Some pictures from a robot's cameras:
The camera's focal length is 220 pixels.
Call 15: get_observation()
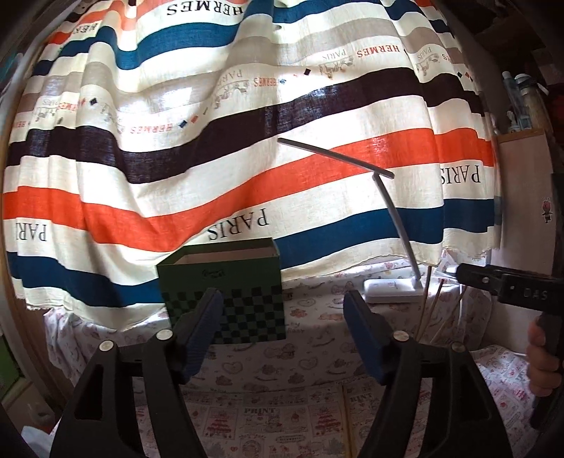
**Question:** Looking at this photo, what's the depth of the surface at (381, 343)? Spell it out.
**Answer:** Sixty-nine millimetres.

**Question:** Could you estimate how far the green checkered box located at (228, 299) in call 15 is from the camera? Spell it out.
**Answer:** Two hundred seventy-seven millimetres.

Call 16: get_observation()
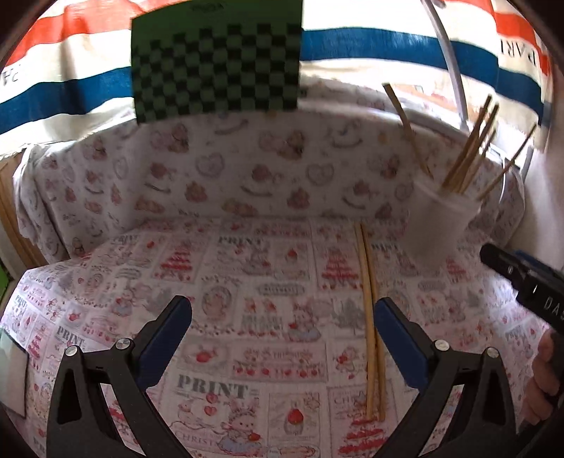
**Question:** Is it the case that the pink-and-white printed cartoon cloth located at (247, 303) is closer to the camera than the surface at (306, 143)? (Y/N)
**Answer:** Y.

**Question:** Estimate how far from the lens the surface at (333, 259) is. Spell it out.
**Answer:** Two hundred thirty-seven millimetres.

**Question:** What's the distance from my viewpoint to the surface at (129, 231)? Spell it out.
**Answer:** Two hundred sixty-five millimetres.

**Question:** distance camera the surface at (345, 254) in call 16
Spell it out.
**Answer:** Two hundred forty-three millimetres.

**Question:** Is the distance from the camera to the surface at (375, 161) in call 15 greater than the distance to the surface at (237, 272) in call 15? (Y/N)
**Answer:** Y.

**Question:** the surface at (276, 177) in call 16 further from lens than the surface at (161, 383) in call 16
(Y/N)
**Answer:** Y.

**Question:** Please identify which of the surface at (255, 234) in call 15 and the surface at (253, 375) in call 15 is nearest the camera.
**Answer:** The surface at (253, 375) in call 15.

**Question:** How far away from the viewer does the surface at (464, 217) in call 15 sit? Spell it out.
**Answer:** Three hundred twenty-five millimetres.

